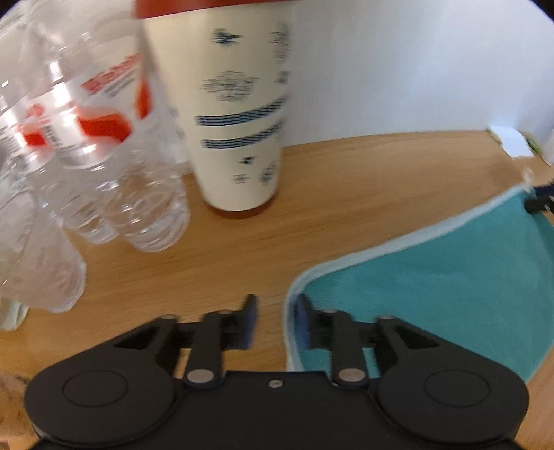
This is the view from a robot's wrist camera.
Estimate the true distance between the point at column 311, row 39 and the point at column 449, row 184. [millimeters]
204 millimeters

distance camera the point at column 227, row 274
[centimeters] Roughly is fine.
18 centimeters

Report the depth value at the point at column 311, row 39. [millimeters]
161 millimeters

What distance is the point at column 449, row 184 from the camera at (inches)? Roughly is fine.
9 inches

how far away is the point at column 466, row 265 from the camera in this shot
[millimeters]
181 millimeters

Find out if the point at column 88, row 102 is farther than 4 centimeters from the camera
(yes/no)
Yes

